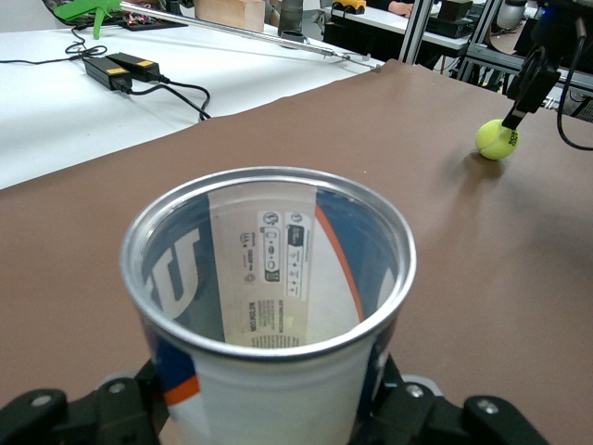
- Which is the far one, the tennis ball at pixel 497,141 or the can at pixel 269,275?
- My answer is the tennis ball.
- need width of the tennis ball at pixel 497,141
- It's about 0.066 m across.
